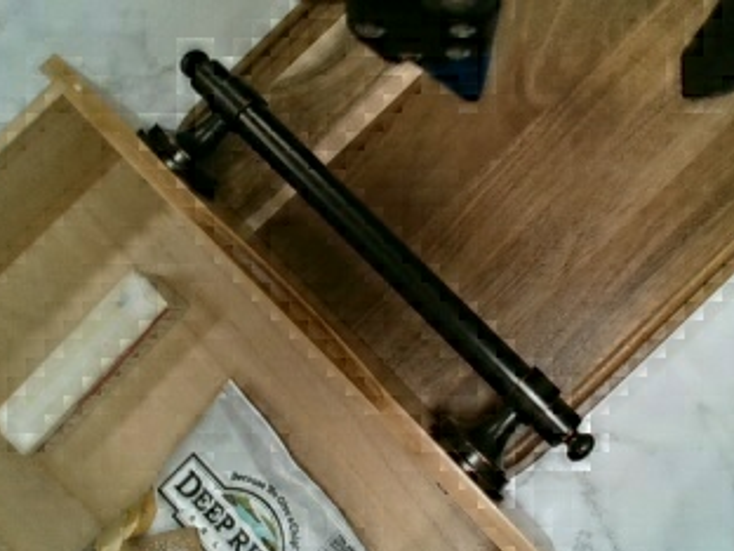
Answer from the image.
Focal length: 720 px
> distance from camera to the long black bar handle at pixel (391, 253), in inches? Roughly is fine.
15
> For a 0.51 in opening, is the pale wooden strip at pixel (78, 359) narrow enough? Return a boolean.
false
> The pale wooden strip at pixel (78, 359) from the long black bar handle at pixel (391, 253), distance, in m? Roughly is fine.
0.18
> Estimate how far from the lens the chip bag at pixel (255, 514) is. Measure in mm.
394
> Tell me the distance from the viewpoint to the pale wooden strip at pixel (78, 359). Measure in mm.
400
